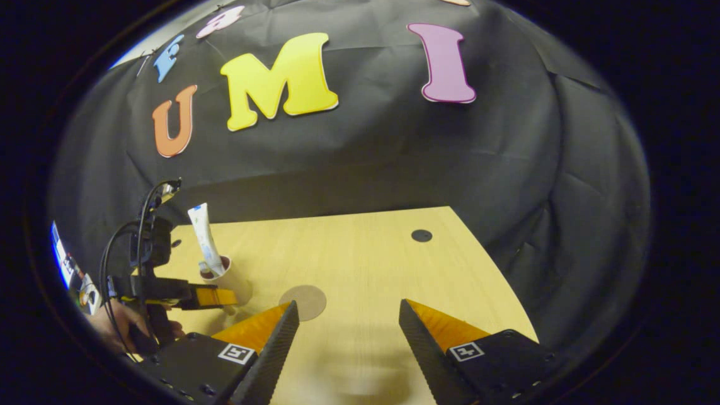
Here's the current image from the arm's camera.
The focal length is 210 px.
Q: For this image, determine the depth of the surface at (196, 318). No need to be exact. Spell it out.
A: twenty-four centimetres
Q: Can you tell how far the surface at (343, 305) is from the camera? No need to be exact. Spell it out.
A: thirty-one centimetres
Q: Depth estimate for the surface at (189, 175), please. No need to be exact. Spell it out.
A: fifty-four centimetres
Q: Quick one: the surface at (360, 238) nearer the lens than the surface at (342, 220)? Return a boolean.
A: true
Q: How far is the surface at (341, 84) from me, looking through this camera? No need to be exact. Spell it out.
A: forty-four centimetres
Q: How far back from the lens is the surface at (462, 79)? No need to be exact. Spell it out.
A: forty centimetres
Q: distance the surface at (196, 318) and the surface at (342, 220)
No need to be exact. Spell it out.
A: forty-nine centimetres
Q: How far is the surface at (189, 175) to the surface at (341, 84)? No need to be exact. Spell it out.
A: sixty-two centimetres
